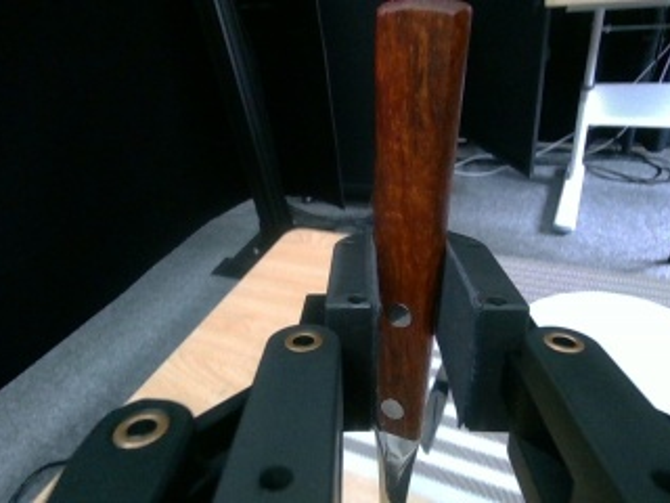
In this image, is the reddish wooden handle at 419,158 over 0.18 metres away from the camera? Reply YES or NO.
NO

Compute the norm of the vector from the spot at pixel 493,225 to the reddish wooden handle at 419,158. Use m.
approximately 1.65 metres

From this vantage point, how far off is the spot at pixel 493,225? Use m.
approximately 1.62 metres

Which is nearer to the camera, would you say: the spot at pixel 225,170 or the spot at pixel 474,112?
the spot at pixel 225,170

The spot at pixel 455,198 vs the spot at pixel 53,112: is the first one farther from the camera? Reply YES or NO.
YES

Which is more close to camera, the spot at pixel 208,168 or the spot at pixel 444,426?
the spot at pixel 444,426

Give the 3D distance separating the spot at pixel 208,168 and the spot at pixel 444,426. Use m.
approximately 1.34 metres

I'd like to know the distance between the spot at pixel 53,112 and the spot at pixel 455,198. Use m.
approximately 1.36 metres

